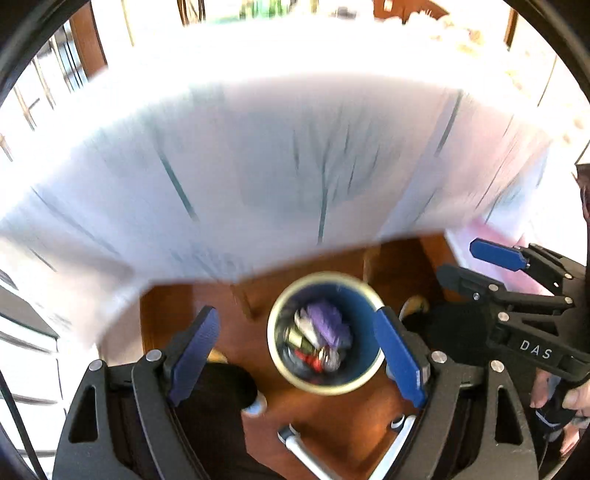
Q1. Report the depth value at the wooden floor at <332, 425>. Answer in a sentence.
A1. Seen from the camera, the wooden floor at <332, 425> lies at a depth of 502 mm.

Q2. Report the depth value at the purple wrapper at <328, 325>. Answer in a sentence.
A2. Seen from the camera, the purple wrapper at <328, 325> lies at a depth of 536 mm.

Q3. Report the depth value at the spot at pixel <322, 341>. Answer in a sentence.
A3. Seen from the camera, the spot at pixel <322, 341> lies at a depth of 558 mm.

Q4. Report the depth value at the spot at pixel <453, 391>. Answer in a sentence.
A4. Seen from the camera, the spot at pixel <453, 391> lies at a depth of 48 mm.

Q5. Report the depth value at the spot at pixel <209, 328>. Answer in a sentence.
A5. Seen from the camera, the spot at pixel <209, 328> lies at a depth of 100 mm.

